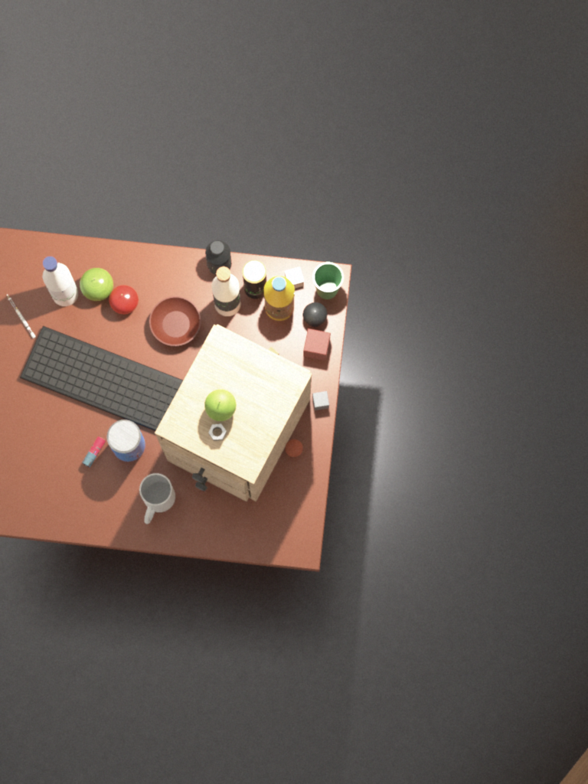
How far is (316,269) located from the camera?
3420 mm

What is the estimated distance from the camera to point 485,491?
421.2 centimetres

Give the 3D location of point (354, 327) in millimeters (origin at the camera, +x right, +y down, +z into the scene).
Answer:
(172, -183, 4315)

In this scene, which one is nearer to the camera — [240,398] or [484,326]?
[240,398]

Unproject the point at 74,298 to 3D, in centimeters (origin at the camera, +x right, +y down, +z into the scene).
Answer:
(-50.0, -21.2, 348.3)

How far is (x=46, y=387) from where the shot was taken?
344.2cm

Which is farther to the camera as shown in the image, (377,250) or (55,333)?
(377,250)

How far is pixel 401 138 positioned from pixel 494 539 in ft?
3.91

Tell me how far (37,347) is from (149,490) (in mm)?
415

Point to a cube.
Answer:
(295, 277)

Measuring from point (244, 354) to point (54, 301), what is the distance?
53.1 centimetres

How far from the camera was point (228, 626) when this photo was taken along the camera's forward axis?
412.7 centimetres

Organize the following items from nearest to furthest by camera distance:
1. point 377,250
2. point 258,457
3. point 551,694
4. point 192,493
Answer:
point 258,457, point 192,493, point 551,694, point 377,250

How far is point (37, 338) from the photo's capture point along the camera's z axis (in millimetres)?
3464

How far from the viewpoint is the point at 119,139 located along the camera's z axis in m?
4.44

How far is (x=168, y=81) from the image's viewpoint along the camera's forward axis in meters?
4.48

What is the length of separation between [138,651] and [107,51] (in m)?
1.75

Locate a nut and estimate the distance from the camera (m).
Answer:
(213, 428), 3.174 m

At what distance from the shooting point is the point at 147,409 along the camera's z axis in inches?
134.87
